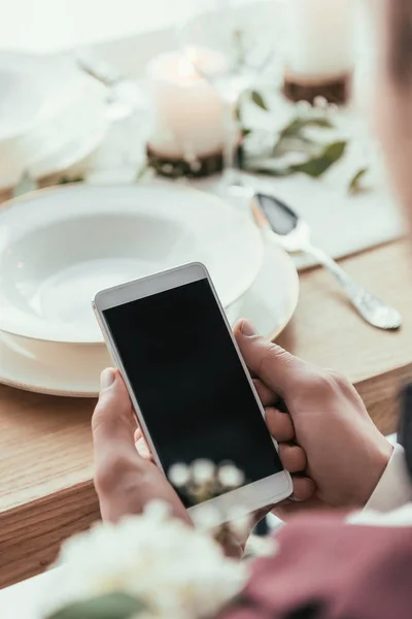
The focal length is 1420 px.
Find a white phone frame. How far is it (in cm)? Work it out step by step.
Position in the image: (158, 285)
Edges: (135, 281), (259, 508)
Apparent size = sqrt((259 - 135)^2 + (508 - 281)^2) = 259 px
Physical size ≈ 15.2 cm
Depth = focal length * physical size / apparent size = 1420 * 15.2 / 259 = 83.3 cm
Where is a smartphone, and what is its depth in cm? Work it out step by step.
Position in the image: (192, 383)
Edges: (134, 282), (260, 507)
Apparent size = sqrt((260 - 134)^2 + (507 - 282)^2) = 258 px
Physical size ≈ 15.1 cm
Depth = focal length * physical size / apparent size = 1420 * 15.1 / 258 = 83.1 cm
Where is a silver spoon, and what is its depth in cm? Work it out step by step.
Position in the image: (301, 241)
Edges: (252, 197), (398, 328)
Apparent size = sqrt((398 - 252)^2 + (328 - 197)^2) = 196 px
Physical size ≈ 14.1 cm
Depth = focal length * physical size / apparent size = 1420 * 14.1 / 196 = 102.2 cm
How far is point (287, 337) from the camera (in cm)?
94.3
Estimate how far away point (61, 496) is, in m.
0.842
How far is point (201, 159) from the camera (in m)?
1.126
